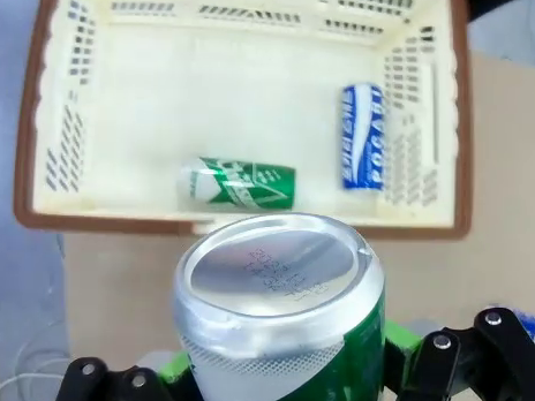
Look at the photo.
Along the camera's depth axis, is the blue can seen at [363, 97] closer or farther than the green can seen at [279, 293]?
farther
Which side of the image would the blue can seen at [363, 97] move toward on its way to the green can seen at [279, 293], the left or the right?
left
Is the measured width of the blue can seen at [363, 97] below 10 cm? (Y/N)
Y
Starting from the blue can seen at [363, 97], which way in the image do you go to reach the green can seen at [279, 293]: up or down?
down
